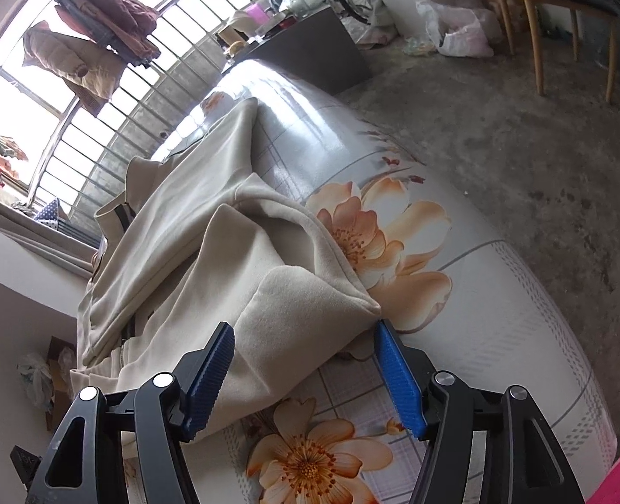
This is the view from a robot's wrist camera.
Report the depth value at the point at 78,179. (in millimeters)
1571
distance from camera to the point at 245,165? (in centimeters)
22.4
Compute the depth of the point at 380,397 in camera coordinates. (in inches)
4.3
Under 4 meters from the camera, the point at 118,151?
yes
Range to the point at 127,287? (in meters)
0.243
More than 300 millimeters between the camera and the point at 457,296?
no
